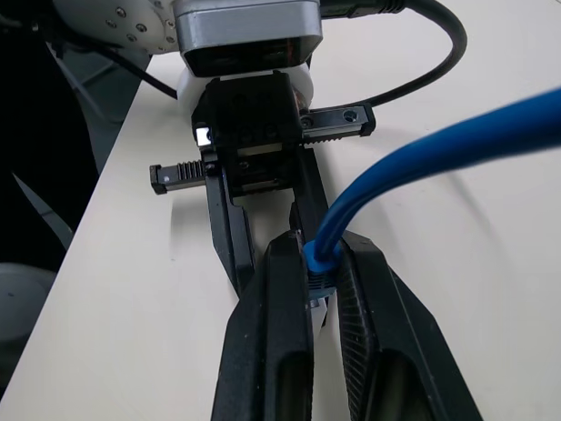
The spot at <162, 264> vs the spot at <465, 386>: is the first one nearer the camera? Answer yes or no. No
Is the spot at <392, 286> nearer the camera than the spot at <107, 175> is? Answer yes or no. Yes
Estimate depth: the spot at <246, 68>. Approx. 12.3 cm
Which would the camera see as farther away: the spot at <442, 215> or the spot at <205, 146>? The spot at <442, 215>
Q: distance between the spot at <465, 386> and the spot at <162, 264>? Approx. 15.7 cm
